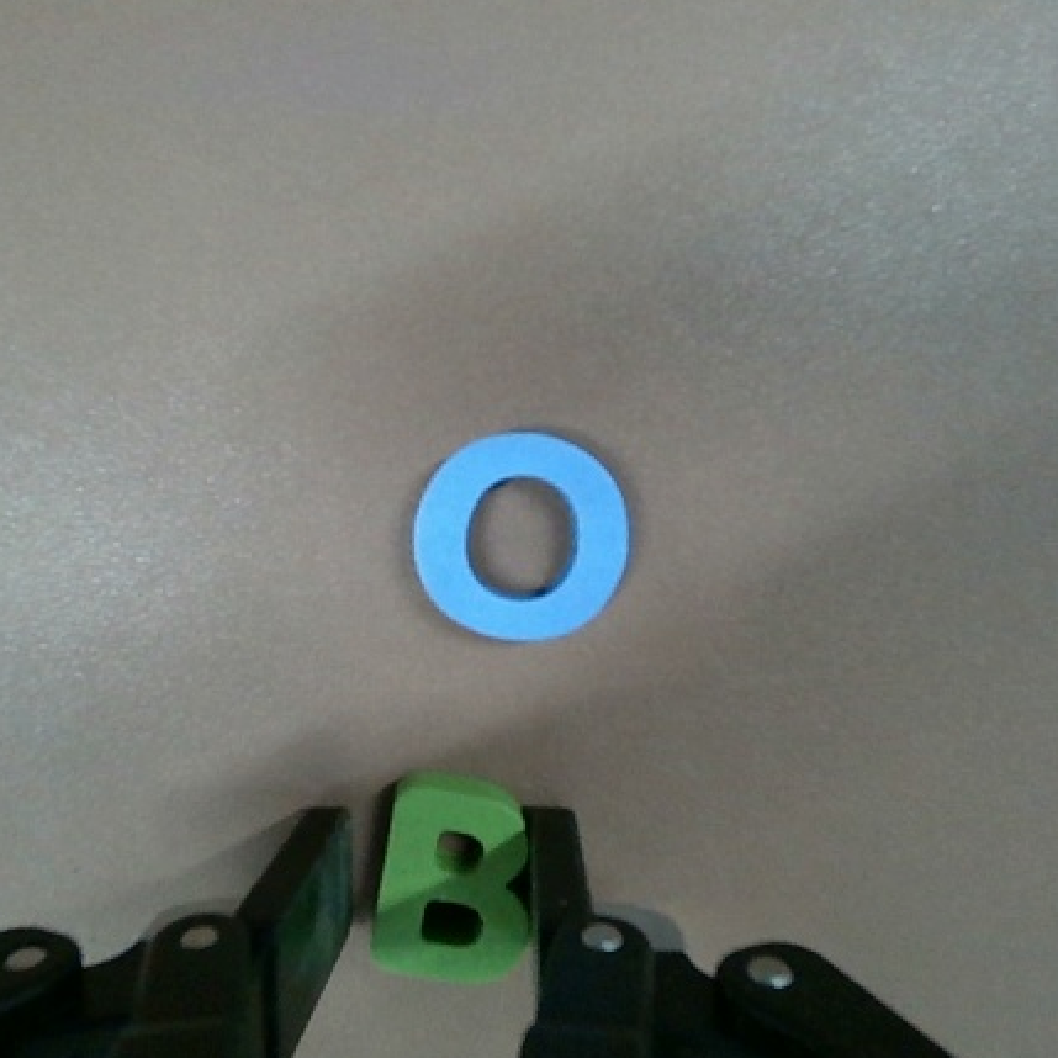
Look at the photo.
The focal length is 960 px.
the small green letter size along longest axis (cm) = 3.1
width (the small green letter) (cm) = 2.0
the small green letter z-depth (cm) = 15.3
